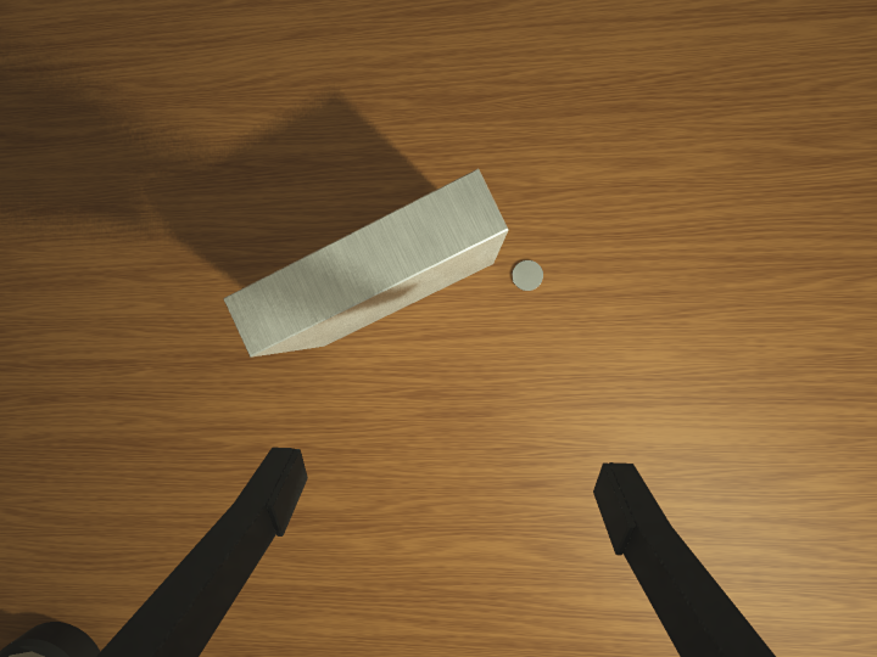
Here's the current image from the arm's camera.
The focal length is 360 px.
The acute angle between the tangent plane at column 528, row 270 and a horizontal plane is 0 deg.
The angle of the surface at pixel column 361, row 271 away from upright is 90 deg.
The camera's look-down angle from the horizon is 86 deg.
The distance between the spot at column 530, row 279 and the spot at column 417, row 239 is 12.4 cm.
